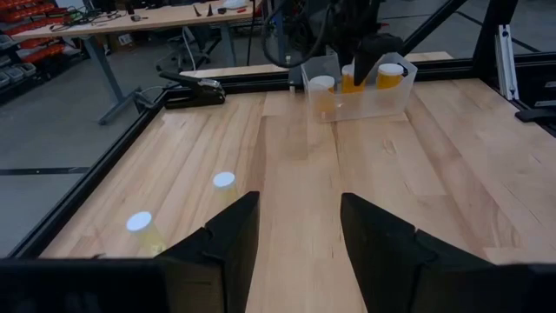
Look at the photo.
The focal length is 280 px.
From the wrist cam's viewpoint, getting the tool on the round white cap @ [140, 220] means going down.
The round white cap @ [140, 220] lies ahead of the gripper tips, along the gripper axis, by 16.1 centimetres.
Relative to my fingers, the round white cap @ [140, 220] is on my left.
